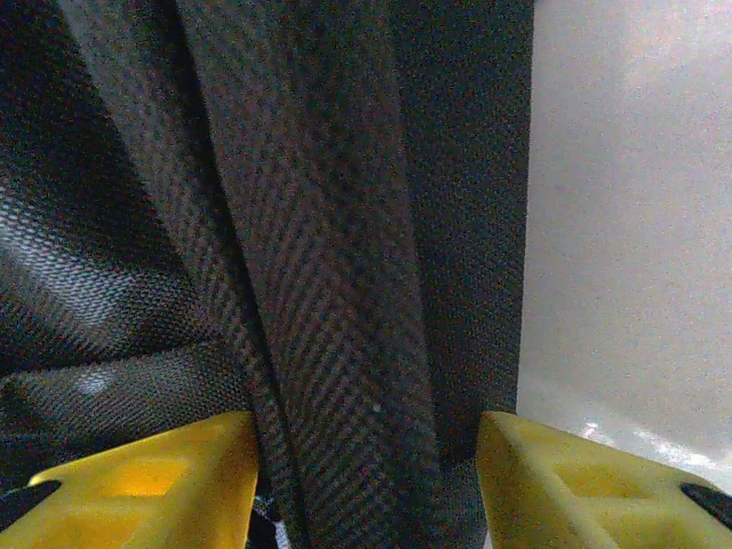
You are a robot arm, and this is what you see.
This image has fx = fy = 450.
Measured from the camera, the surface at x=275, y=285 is 7 cm away.
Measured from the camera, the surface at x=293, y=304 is 6 cm away.
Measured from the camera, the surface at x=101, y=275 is 9 cm away.
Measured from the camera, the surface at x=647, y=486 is 6 cm away.
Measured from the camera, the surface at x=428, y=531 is 7 cm away.
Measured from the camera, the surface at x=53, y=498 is 6 cm away.
